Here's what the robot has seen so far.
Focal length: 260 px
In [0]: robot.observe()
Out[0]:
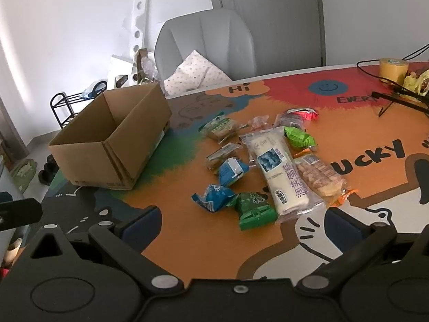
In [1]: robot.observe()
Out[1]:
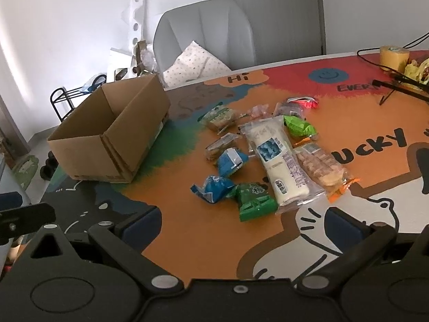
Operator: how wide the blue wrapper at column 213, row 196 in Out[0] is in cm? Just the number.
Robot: 3.2
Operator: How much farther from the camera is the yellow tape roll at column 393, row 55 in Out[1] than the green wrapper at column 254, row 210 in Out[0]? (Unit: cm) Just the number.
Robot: 21.9
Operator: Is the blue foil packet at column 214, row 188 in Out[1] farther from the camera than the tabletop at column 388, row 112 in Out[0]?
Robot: no
